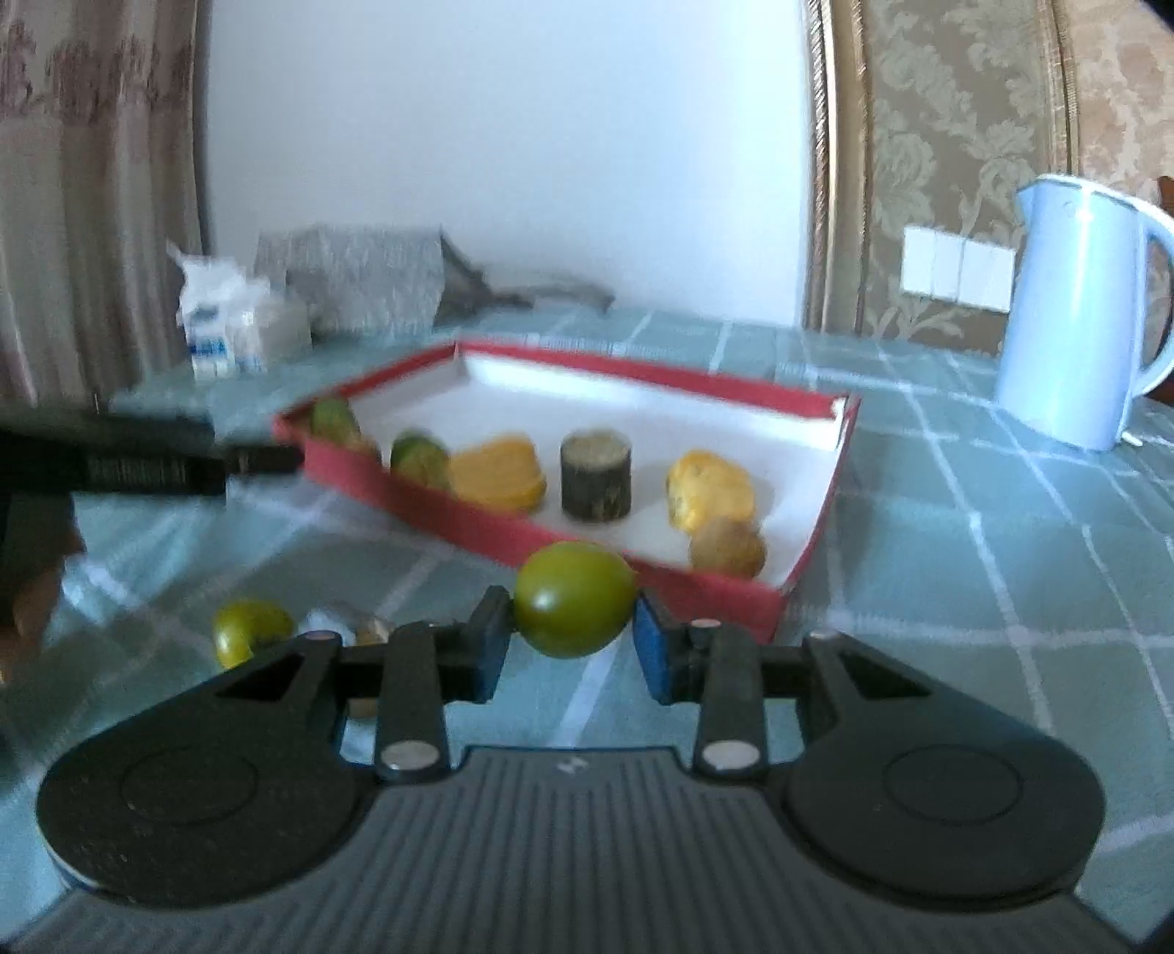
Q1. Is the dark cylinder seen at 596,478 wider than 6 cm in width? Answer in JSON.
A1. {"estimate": false}

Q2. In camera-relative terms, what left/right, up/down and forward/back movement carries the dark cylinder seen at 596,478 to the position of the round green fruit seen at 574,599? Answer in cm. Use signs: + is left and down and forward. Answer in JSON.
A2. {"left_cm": 1.1, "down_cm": 2.7, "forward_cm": -12.1}

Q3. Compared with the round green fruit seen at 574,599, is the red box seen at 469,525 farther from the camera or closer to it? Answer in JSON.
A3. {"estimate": "farther"}

